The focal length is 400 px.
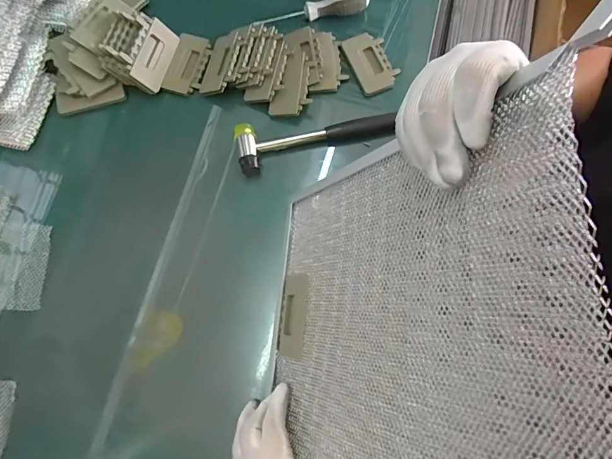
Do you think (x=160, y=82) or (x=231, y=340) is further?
(x=231, y=340)

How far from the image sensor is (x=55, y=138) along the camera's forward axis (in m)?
0.556

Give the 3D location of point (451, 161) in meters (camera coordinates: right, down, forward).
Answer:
(0.089, -0.041, 0.235)

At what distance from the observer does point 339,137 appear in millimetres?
501

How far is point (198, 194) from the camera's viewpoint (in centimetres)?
108.8

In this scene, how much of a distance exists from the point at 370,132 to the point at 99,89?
1.144 feet

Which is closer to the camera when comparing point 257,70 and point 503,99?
point 503,99

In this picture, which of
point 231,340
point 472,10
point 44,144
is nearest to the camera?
point 44,144

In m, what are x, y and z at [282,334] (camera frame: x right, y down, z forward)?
(-0.025, 0.115, 0.437)

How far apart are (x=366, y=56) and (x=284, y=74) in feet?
0.379

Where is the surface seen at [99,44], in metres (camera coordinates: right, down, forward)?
(-0.248, -0.225, 0.501)

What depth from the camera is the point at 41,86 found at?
52.7cm

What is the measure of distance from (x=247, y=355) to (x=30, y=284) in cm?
71.1

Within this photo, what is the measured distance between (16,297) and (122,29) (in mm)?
343

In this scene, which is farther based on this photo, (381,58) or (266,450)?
(381,58)

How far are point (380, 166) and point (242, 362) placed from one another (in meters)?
0.909

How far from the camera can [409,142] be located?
0.860 ft

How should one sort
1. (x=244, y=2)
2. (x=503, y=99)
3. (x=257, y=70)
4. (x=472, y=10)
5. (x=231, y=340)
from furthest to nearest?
1. (x=231, y=340)
2. (x=472, y=10)
3. (x=244, y=2)
4. (x=257, y=70)
5. (x=503, y=99)

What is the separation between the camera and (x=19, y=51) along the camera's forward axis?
49.7 cm

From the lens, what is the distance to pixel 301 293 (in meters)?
0.421

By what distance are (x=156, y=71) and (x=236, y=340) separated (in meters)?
0.775

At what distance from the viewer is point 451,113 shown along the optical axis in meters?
0.222

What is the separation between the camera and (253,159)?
1.580 ft
